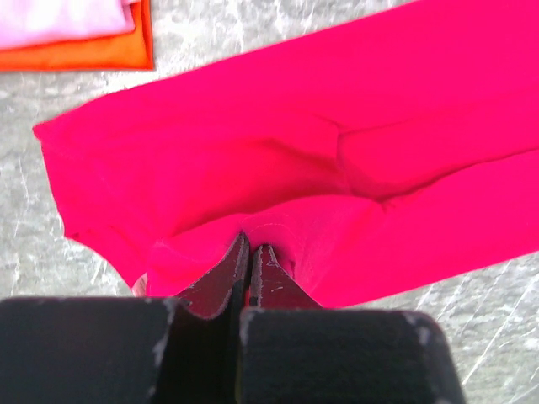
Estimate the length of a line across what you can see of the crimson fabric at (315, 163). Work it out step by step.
True size ≈ 24.4 cm
Opposite edges: (279, 45), (358, 302)
Apparent size = √((358 - 279)² + (302 - 45)²) = 269 px
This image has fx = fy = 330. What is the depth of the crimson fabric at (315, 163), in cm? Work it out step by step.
Distance from the camera = focal length · true size / apparent size = 330 · 24.4 / 269 = 29.9 cm
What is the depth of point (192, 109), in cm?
26.4
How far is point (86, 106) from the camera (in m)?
0.253
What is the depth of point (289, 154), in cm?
28.3
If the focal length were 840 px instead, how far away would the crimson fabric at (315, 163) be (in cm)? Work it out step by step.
Distance from the camera = focal length · true size / apparent size = 840 · 24.4 / 269 = 76.2 cm
